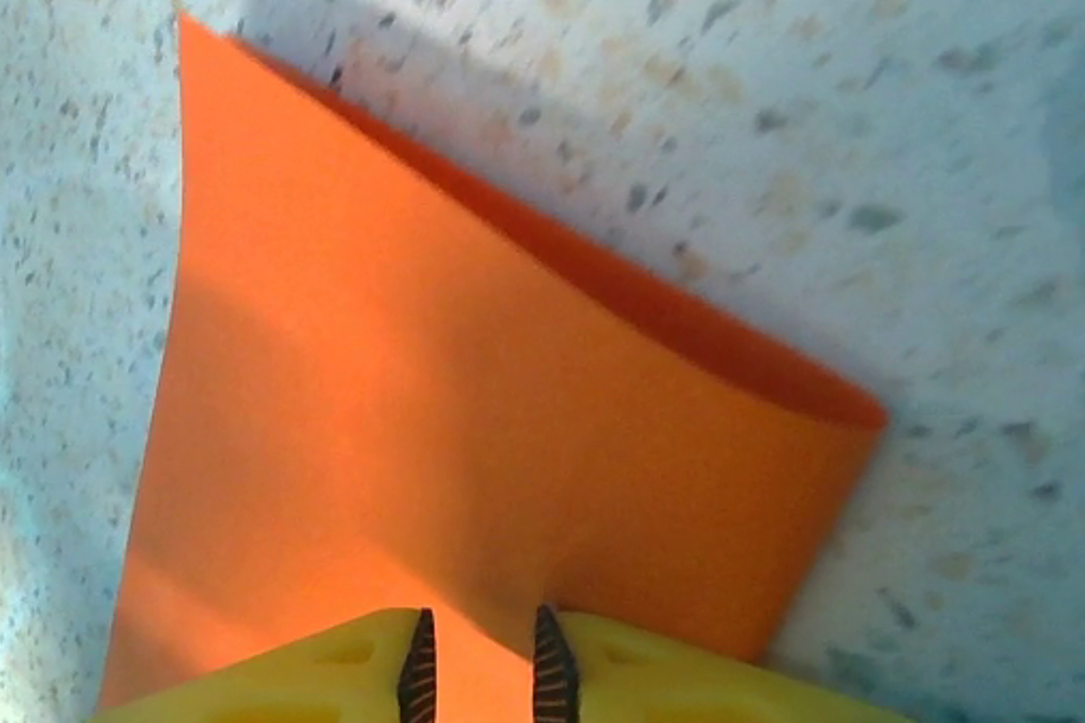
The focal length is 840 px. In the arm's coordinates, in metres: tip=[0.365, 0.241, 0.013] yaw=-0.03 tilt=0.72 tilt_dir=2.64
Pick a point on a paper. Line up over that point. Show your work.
Paper: pixel (431, 394)
Spot straight below the gripper: (507, 636)
Gap right in the image ≈ -0.010 m
Gap up in the image ≈ 0.027 m
Image right, in the arm's axes = (cos(yaw), sin(yaw)) = (cos(-0.03), sin(-0.03)) = (1.000, -0.030)
Image up, in the arm's axes = (-sin(yaw), cos(yaw)) = (0.030, 1.000)
Move = gap right * image right + gap up * image up = -0.010 * (1.000, -0.030) + 0.027 * (0.030, 1.000) = (-0.009, 0.027) m
Goal = tip + move = (0.365, 0.241) + (-0.009, 0.027) = (0.356, 0.268) m
Length of the move = sqrt((-0.009)^2 + 0.027^2) = 0.028 m
Lined up already (within 0.02 m)? 0.028 >= 0.02, so no
